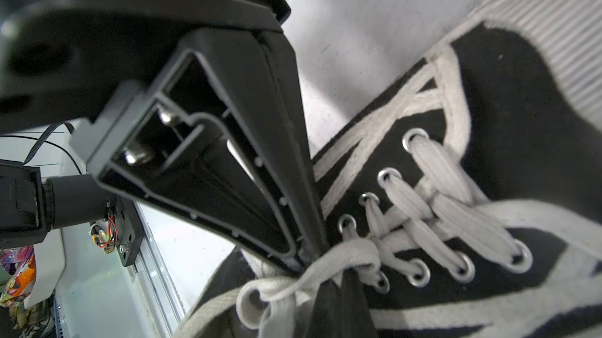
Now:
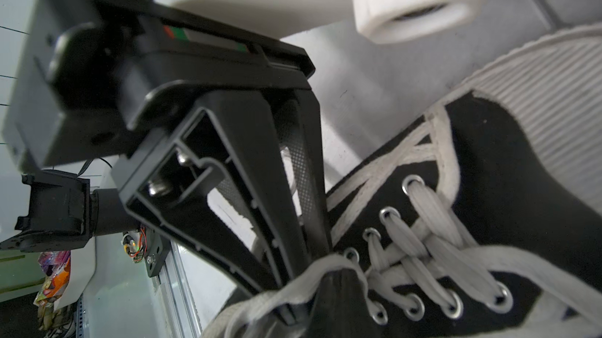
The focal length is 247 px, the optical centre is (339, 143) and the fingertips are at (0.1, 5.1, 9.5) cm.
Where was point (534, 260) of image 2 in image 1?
[558, 212]
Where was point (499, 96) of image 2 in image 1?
[519, 23]
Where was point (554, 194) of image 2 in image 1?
[584, 136]
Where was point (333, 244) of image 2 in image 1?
[324, 216]
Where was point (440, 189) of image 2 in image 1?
[447, 142]
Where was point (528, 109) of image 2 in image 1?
[555, 35]
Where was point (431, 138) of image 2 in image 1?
[436, 82]
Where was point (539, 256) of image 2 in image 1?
[563, 207]
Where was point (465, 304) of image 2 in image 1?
[477, 266]
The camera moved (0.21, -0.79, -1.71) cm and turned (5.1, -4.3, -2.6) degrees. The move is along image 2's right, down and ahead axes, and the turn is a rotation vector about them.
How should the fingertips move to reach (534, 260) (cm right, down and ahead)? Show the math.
Same point in image 1: (558, 212)
Lens distortion: small
With the camera's turn undone = (558, 212) rotated by (-5.1, 4.3, 2.6) degrees = (597, 254)
Shift in x = 597 − 534 = 63 px
Pixels from centre = 597 − 339 = 258 px
Depth = (focal length × move right − pixels from centre × move ahead) / shift = (247 × 0.21 − 258 × (-1.71)) / 63 = (51.87 − (-441.18)) / 63 = 493.05 / 63 = 7.8 cm
Right of the camera ≈ 6.2 cm
Down from the camera ≈ 3.5 cm
From the fingertips = (right, down, depth) − fingertips = (6.2, 3.5, 7.8) − (0.1, 5.1, 9.5) = (6.1, -1.6, -1.7) cm
Is that point where the fingertips would close? no
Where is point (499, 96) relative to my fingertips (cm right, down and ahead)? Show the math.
Same point in image 1: (519, 23)
Lens distortion: small
With the camera's turn undone = (519, 23) rotated by (-5.1, 4.3, 2.6) degrees = (546, 52)
Shift in x = 546 − 499 = 47 px
Pixels from centre = 546 − 339 = 207 px
Depth = (focal length × move right − pixels from centre × move ahead) / shift = (247 × 0.21 − 207 × (-1.71)) / 47 = (51.87 − (-353.97)) / 47 = 405.84 / 47 = 8.6 cm
Right of the camera = (x − centre x) × depth / focal length = (499 − 339) × 8.6 / 247 = 5.6 cm
Down from the camera = (y − centre y) × depth / focal length = (96 − 143) × 8.6 / 247 = -1.6 cm
From the fingertips = (right, down, depth) − fingertips = (5.6, -1.6, 8.6) − (0.1, 5.1, 9.5) = (5.5, -6.7, -0.9) cm
Is that point where the fingertips would close? no
